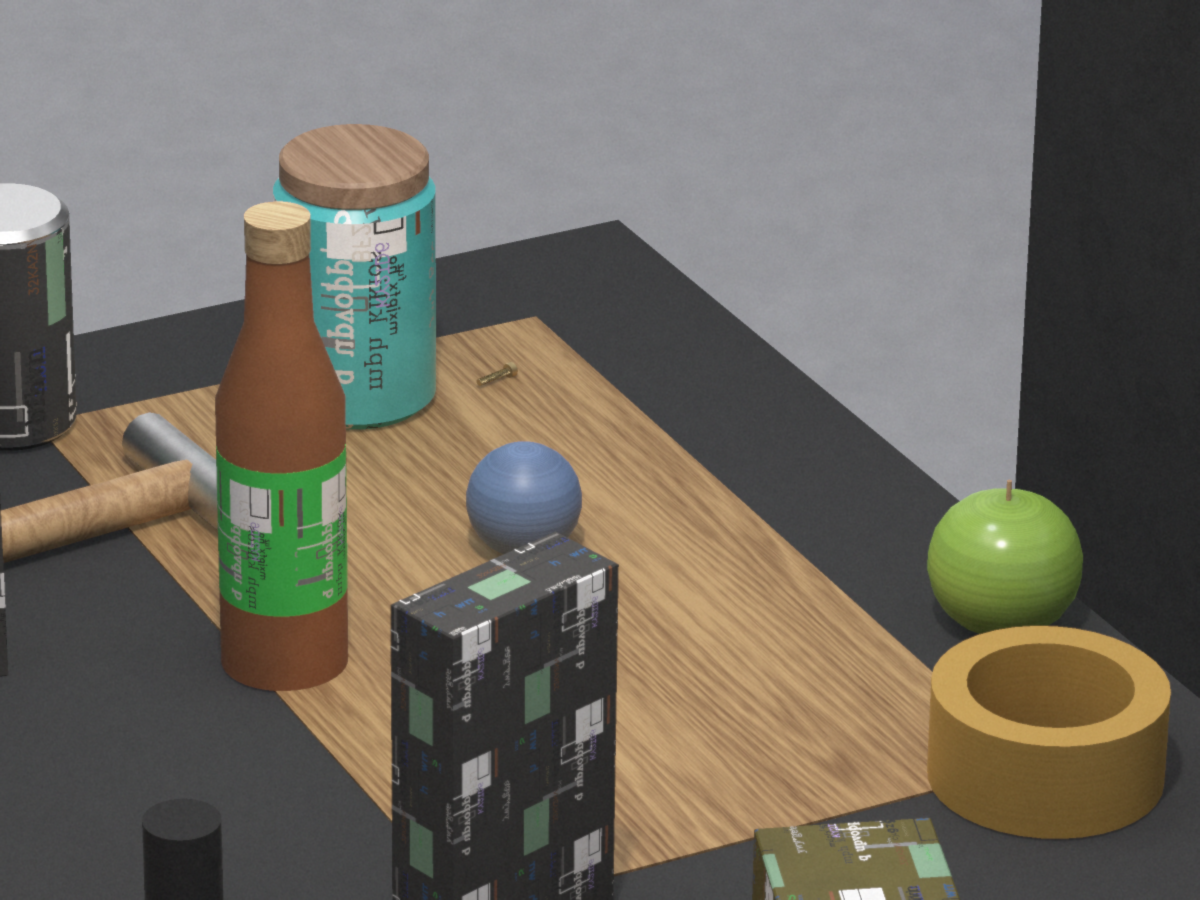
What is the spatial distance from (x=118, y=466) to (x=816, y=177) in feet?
8.149

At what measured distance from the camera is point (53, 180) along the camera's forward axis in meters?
5.108

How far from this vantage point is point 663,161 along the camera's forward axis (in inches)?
203.27

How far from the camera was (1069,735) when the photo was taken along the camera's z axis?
7.841 feet

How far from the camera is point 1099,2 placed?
3.008 meters

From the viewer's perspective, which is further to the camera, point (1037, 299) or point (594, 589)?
point (1037, 299)

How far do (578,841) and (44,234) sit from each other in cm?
52.4

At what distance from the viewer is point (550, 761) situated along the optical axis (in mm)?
2280

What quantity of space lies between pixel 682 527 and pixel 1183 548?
489 mm

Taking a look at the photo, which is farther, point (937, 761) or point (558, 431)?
point (558, 431)

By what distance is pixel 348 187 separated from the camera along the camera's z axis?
2.679m

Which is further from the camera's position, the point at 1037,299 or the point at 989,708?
the point at 1037,299

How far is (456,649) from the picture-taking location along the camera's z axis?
2212 millimetres

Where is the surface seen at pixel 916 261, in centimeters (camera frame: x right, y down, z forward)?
(29.3, -17.4, 497.4)

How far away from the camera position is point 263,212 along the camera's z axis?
2.433 meters

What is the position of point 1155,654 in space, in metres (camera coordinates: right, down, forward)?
(0.320, 0.118, 3.103)

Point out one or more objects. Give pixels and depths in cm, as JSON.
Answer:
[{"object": "ball", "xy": [522, 496], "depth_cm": 259.2}]

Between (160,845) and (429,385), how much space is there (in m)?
0.519
